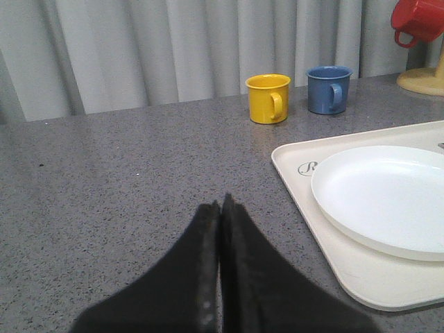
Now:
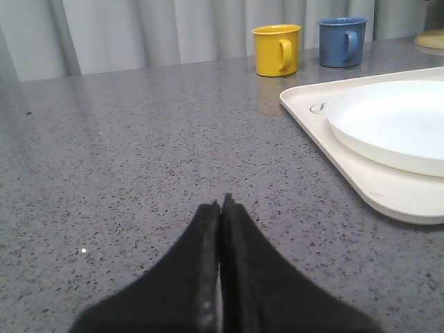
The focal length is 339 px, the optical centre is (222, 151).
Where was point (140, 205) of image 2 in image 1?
hidden
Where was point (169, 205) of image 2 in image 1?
hidden
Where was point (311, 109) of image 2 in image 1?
[299, 169]
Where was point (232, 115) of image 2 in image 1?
[229, 173]
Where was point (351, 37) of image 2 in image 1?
[336, 90]
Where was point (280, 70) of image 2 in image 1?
[272, 119]
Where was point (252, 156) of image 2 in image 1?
hidden
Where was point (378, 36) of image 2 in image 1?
[364, 72]
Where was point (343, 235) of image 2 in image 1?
hidden
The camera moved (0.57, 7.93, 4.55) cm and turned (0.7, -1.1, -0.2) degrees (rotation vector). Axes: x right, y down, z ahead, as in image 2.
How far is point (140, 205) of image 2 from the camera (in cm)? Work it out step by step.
In image 1: hidden, so can't triangulate
Depth by eye ~ 26.2 cm
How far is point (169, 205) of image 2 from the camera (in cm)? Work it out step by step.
In image 1: hidden, so can't triangulate
Depth by eye ~ 25.8 cm
